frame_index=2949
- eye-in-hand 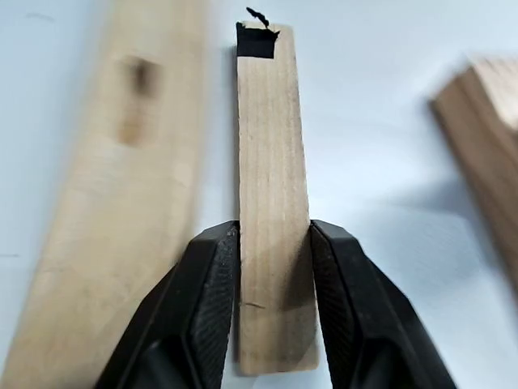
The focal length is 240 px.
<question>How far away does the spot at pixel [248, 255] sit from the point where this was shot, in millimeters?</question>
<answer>approximately 89mm</answer>
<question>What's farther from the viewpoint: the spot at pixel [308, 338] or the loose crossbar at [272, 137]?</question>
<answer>the loose crossbar at [272, 137]</answer>
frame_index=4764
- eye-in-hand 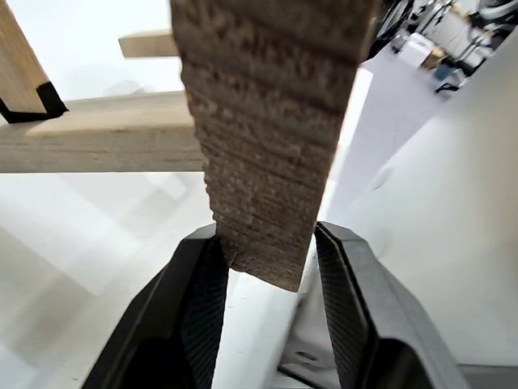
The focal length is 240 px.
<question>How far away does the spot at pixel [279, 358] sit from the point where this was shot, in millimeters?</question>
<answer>approximately 192mm</answer>
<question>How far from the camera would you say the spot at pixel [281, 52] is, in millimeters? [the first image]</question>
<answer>approximately 118mm</answer>
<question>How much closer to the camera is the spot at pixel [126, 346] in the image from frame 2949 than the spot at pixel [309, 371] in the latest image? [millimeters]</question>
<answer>146mm</answer>
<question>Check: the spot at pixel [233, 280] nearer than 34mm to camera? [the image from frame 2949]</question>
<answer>no</answer>
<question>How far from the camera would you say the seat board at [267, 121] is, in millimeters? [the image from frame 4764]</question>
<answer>approximately 54mm</answer>
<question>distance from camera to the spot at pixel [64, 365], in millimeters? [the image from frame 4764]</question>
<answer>approximately 141mm</answer>
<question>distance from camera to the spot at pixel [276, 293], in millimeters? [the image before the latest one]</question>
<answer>approximately 86mm</answer>
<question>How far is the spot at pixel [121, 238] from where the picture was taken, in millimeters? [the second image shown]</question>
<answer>approximately 189mm</answer>
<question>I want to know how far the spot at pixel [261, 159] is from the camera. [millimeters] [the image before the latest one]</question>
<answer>approximately 101mm</answer>
